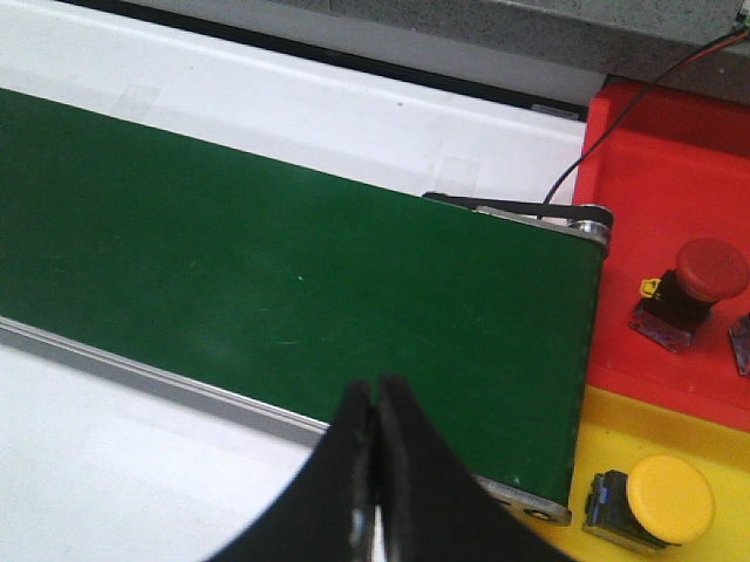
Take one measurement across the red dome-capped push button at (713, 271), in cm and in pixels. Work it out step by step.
Physical size ≈ 3.6 cm
Endpoints: (713, 238), (713, 301)
Size in pixels = 301 - 238 = 63 px
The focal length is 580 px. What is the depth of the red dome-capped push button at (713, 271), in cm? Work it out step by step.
Distance from the camera = focal length × physical size / size in pixels = 580 × 3.6 / 63 = 33.1 cm
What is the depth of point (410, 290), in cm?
32.0
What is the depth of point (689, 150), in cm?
44.9
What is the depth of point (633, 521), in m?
0.27
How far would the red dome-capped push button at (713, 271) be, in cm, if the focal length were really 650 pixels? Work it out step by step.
Distance from the camera = focal length × physical size / size in pixels = 650 × 3.6 / 63 = 37.1 cm
